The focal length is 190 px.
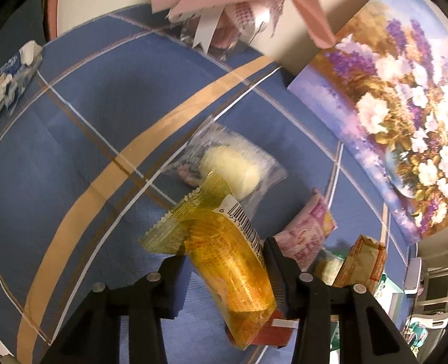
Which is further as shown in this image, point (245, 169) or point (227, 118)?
point (227, 118)

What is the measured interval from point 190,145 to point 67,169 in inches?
5.28

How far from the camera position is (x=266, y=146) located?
0.241 metres

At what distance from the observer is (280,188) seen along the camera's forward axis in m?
0.225

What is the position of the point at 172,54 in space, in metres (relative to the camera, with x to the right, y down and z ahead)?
(-0.085, -0.210, 0.251)

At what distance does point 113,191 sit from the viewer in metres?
0.155

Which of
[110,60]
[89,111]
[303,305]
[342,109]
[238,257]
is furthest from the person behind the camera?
[342,109]

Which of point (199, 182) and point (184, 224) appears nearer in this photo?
point (184, 224)

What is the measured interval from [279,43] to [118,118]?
361 millimetres

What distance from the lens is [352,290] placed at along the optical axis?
0.058 metres

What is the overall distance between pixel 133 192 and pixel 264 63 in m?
0.356

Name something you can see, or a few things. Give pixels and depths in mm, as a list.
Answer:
- yellow cake (232, 259): 91 mm

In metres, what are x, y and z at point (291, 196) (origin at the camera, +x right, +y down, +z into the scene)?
(0.084, 0.017, 0.226)

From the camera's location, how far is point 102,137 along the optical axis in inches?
6.61

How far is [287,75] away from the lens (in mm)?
349

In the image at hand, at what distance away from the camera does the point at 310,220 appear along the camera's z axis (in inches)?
7.15

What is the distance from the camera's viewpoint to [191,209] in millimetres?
109

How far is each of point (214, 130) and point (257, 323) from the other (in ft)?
0.538
